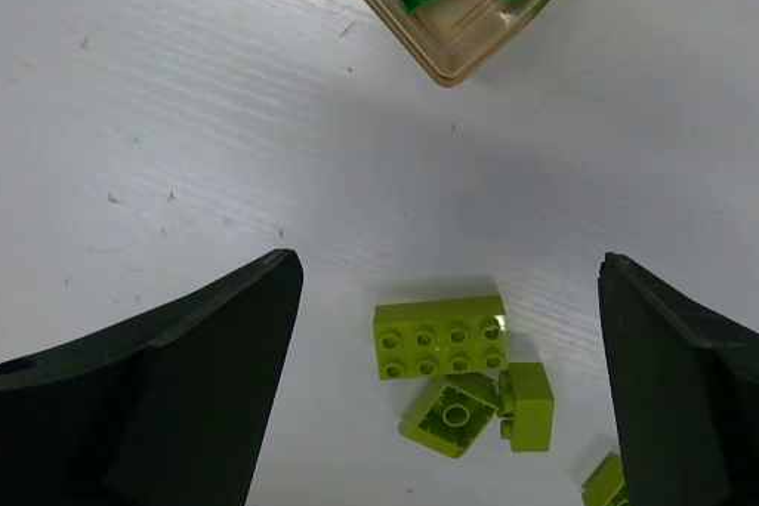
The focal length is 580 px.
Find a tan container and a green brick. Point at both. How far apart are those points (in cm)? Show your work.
Tan container: pixel (468, 25), depth ≈ 25.0 cm
Green brick: pixel (431, 338), depth ≈ 27.3 cm
Gap across the image ≈ 14.1 cm
Depth gap = 27.3 - 25.0 = 2.3 cm
Straight-line distance = sqrt(gap across the image^2 + depth gap^2) = sqrt(14.1^2 + 2.3^2) = 14.3 cm
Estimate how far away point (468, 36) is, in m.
0.250
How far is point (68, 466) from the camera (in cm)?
6.8
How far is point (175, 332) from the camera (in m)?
0.092
